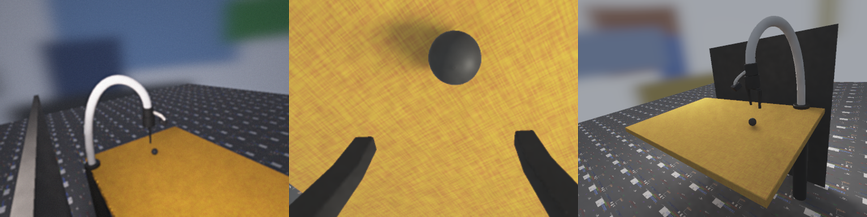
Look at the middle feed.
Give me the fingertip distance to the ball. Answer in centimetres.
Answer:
6.4cm
